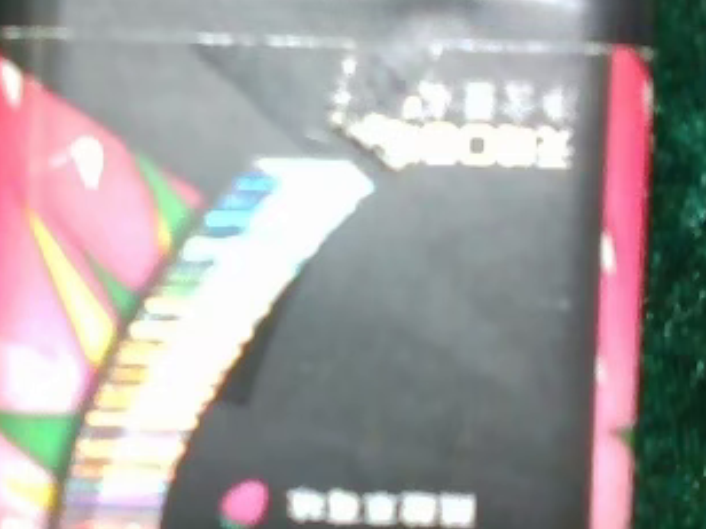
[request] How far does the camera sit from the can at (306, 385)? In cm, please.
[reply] Somewhere near 7.9 cm.
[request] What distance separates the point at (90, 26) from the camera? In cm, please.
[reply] It's about 7.8 cm away.
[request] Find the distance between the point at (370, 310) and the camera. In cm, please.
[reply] Estimated at 8.0 cm.
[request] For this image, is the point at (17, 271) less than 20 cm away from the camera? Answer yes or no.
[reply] Yes.
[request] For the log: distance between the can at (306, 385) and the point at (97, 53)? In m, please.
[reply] They're about 0.022 m apart.
